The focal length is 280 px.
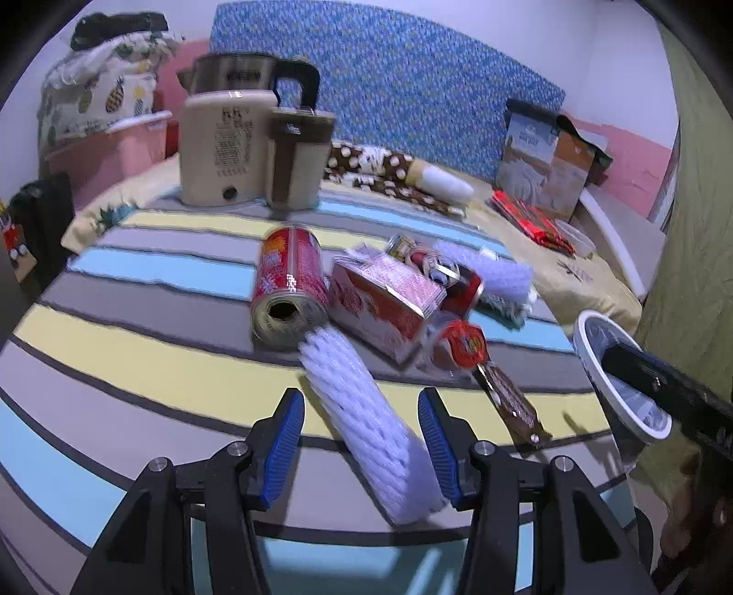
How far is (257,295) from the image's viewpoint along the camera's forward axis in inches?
6.23

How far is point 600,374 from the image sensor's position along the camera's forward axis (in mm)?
235

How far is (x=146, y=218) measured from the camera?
0.271 metres

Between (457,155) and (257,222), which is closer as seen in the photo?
(257,222)

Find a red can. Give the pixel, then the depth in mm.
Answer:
[289, 293], 157 mm

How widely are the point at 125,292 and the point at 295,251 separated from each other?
16.0 centimetres

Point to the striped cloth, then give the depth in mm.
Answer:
(138, 348), 148 mm

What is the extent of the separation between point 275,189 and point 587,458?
410 mm

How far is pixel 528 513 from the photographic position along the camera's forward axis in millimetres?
125

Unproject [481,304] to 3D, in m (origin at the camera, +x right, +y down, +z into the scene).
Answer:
(0.124, -0.018, 0.280)

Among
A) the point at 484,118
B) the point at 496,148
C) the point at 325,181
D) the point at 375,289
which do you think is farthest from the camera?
the point at 496,148

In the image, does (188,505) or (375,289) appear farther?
(375,289)

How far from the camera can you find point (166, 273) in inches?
8.14

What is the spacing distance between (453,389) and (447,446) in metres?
0.117

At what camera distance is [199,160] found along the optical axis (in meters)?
0.270

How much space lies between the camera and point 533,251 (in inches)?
27.86

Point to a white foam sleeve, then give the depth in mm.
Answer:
(367, 426), 128 mm

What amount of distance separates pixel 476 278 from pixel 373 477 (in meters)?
0.169

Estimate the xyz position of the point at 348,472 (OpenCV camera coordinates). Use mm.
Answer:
(-8, 78, 132)

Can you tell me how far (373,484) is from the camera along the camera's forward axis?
118 millimetres
